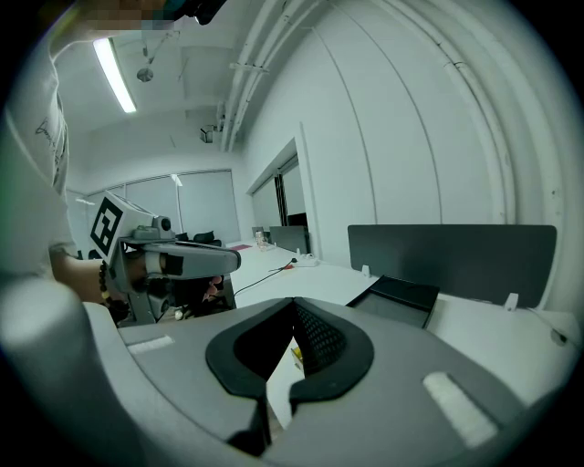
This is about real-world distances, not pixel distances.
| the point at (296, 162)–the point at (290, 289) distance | 1.3 m |
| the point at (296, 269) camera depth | 0.9 m |
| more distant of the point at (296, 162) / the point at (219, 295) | the point at (219, 295) |
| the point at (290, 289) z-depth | 0.6 m |
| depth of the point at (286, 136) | 1.2 m |
